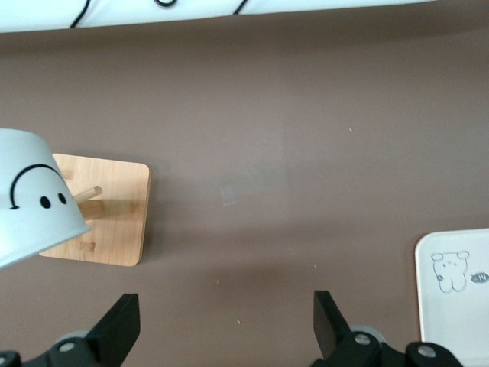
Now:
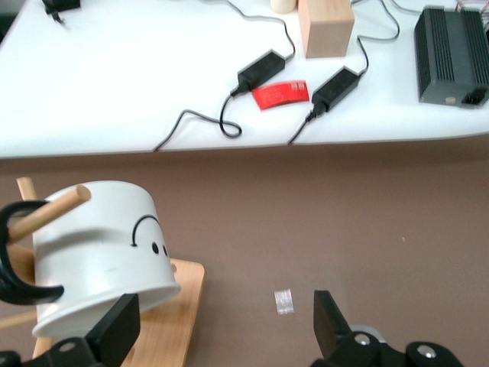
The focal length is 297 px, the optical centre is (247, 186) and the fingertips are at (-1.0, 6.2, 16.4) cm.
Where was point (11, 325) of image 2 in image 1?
out of view
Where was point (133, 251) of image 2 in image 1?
[14, 214]
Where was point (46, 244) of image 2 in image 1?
out of view
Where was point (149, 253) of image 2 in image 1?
[38, 211]
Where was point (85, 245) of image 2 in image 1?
out of view
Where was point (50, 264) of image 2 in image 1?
out of view
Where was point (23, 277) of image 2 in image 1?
out of view
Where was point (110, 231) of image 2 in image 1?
out of view
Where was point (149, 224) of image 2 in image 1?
[33, 176]
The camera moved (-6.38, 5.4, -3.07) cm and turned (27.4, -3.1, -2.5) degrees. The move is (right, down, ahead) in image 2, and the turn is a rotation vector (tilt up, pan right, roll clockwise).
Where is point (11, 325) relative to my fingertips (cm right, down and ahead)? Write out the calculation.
Same point in image 1: out of view, so can't triangulate
Estimated depth ≈ 28.8 cm
Right of the camera = (x − centre x) × depth ÷ focal length = (11 − 247) × 28.8 ÷ 297 = -22.9 cm
Down from the camera = (y − centre y) × depth ÷ focal length = (325 − 186) × 28.8 ÷ 297 = 13.5 cm
From the fingertips = (right, down, depth) − fingertips = (-22.9, 13.5, 28.8) − (-1.0, 6.2, 16.4) = (-21.9, 7.3, 12.4) cm
If I closed now, would that point be between the fingertips? no
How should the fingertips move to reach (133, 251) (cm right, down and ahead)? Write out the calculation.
Same point in image 1: (14, 214)
Lens distortion: small
Without the rotation = (14, 214) rotated by (-27.4, 3.1, 2.5) degrees = (-1, 360)
Disparity in x = -1 − 133 = -134 px
Pixels from centre = -1 − 247 = -248 px
Depth = (focal length × move right − pixels from centre × move ahead) ÷ disparity = (297 × (-6.38) − (-248) × (-3.07)) ÷ (-134) = (-1894.86 − 761.36) ÷ (-134) = -2656.22 ÷ (-134) = 19.8 cm
Right of the camera = (x − centre x) × depth ÷ focal length = (133 − 247) × 19.8 ÷ 297 = -7.6 cm
Down from the camera = (y − centre y) × depth ÷ focal length = (251 − 186) × 19.8 ÷ 297 = 4.3 cm
From the fingertips = (right, down, depth) − fingertips = (-7.6, 4.3, 19.8) − (-1.0, 6.2, 16.4) = (-6.6, -1.9, 3.4) cm
If I closed now, would that point be between the fingertips? no
